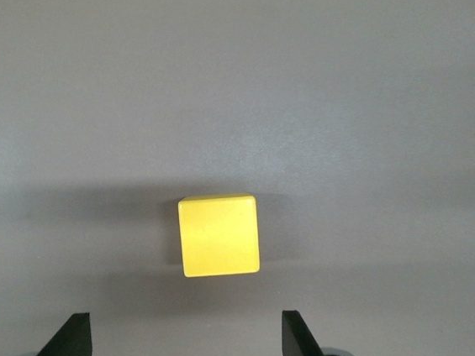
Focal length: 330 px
the yellow block span across: 4.7 centimeters.
the yellow block range from camera: 20.0 centimeters.
